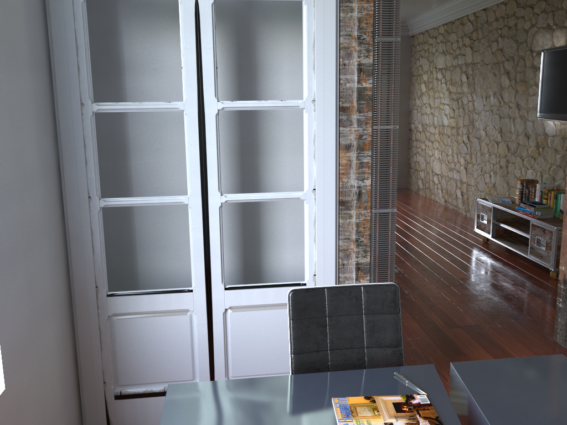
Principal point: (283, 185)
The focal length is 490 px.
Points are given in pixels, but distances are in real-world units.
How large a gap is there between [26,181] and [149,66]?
93 centimetres

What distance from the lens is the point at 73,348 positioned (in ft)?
7.63

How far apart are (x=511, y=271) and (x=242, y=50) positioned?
11.6 ft

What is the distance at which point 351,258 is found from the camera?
2403 millimetres

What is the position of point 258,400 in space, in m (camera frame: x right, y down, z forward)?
(-0.08, 0.69, 1.57)

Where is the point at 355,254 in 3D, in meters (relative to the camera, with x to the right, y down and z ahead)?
(0.35, 0.34, 2.40)

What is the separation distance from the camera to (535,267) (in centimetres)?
477

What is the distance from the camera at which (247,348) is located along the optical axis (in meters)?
2.44

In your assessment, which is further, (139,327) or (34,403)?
(139,327)

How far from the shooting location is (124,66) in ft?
8.15

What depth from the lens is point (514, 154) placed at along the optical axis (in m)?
5.79

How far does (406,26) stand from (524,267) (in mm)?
5340

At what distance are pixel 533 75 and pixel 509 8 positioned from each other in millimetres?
966

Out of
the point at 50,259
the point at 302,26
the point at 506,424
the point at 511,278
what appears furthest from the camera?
the point at 511,278

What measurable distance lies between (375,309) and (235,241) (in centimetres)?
106

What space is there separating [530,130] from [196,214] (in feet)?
14.9

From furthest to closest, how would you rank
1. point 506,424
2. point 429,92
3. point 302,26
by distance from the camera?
point 429,92
point 302,26
point 506,424

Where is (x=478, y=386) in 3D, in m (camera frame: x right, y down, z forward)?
(0.65, 0.67, 1.63)

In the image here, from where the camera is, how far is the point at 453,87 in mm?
7266

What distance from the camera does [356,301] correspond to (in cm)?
185

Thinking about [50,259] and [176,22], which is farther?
[176,22]

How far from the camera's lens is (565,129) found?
4.90m

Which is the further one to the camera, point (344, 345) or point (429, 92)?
point (429, 92)
